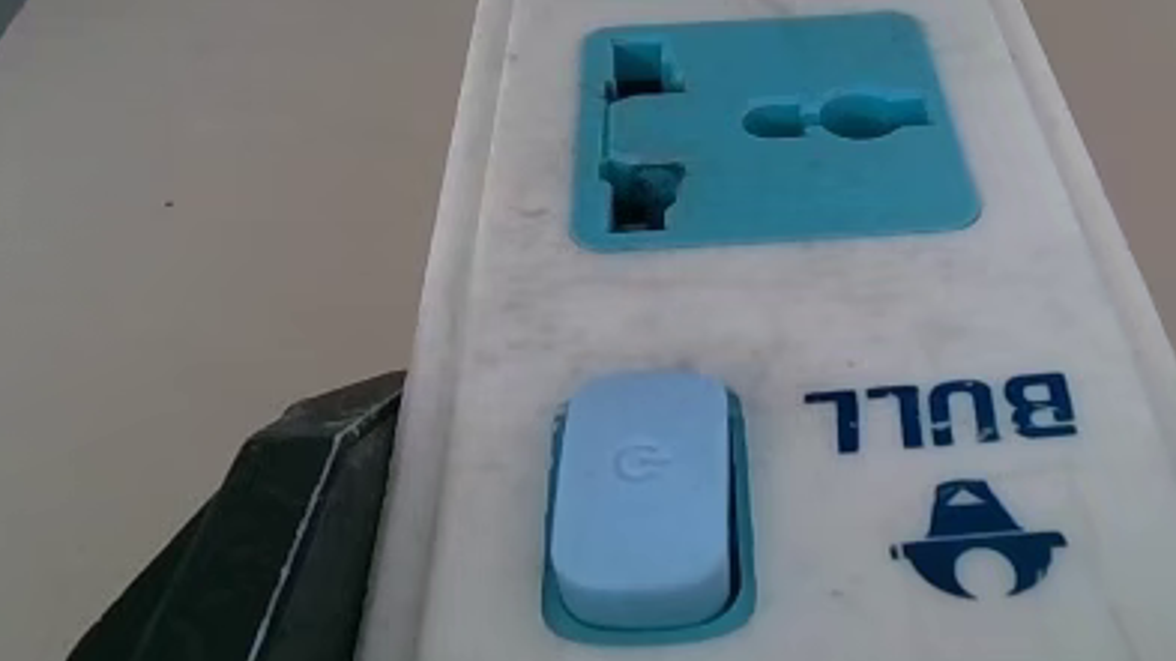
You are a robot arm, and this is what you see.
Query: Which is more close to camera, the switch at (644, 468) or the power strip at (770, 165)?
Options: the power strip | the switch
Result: the switch
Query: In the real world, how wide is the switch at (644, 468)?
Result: 1.1 cm
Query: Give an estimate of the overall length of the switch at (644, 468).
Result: 1.7 cm
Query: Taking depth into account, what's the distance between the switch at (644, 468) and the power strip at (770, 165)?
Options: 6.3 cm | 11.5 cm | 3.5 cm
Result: 3.5 cm
